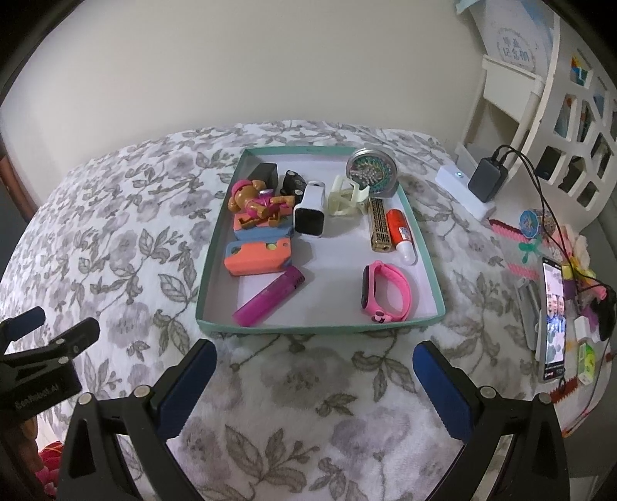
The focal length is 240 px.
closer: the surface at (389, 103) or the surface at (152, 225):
surface at (152, 225)
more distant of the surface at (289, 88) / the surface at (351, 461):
surface at (289, 88)
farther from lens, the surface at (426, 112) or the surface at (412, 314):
surface at (426, 112)
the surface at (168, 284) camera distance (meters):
0.239
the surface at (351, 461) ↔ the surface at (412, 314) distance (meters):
0.155
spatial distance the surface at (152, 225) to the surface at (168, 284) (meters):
0.121
